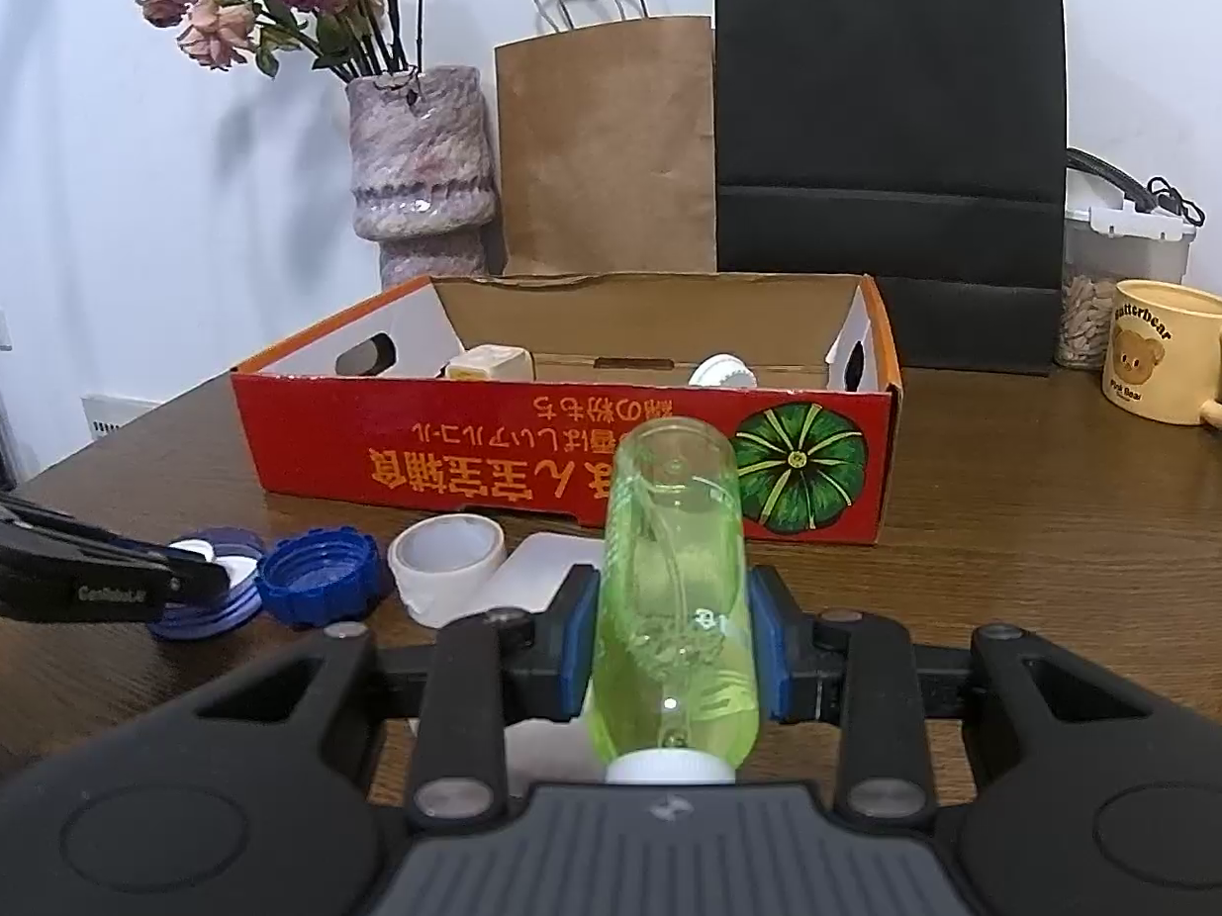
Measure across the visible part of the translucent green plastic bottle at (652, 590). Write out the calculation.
True span ≈ 2.5 cm
Opposite edges: (601, 589), (745, 593)
Span in the image = √((745 - 601)² + (593 - 589)²) = 144 px
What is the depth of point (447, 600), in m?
0.262
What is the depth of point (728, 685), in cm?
10.9
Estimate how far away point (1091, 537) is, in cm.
30.3
